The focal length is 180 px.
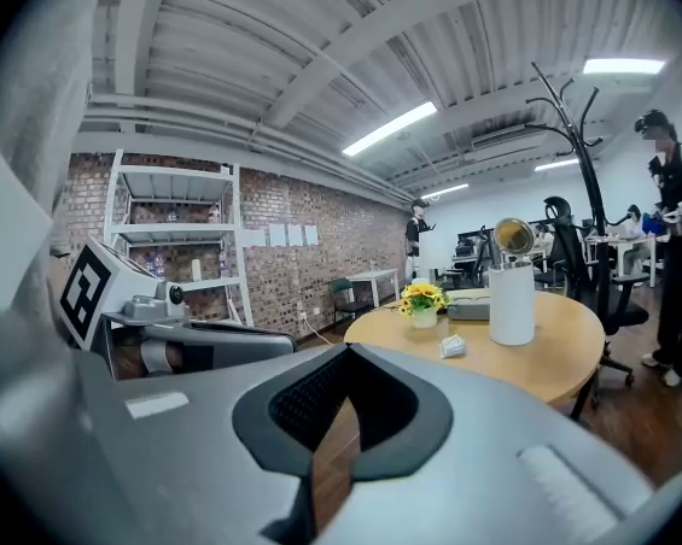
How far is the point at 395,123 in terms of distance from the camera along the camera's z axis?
4.822 feet

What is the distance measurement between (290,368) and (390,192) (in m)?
4.505

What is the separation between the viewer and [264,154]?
213.3 centimetres

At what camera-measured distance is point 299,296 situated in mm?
2492

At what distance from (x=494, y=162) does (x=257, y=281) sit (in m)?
5.322

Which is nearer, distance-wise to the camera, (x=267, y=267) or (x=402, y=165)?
(x=267, y=267)

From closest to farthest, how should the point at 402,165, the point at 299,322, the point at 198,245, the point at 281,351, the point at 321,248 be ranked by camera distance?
the point at 281,351 < the point at 198,245 < the point at 299,322 < the point at 321,248 < the point at 402,165

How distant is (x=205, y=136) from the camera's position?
1523mm

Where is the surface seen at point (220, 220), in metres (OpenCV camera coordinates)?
(-1.312, -0.541, 1.750)

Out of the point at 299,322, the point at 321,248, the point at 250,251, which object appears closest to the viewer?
the point at 250,251

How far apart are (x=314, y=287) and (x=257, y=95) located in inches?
100.09

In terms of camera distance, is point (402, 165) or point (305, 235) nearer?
point (305, 235)

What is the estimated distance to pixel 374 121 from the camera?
209.3cm

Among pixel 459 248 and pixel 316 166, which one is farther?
pixel 459 248

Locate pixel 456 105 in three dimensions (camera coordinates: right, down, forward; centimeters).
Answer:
(155.2, -224.6, 161.0)

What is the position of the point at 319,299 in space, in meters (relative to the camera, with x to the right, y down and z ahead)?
(-0.325, 0.407, 2.730)

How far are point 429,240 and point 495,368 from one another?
0.569m

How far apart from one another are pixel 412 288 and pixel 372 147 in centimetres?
286.3

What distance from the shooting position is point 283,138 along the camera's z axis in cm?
178.8

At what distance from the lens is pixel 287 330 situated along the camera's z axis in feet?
7.615

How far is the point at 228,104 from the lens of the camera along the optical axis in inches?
54.89

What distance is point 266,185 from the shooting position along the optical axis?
7.107 ft

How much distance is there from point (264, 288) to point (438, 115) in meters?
3.298
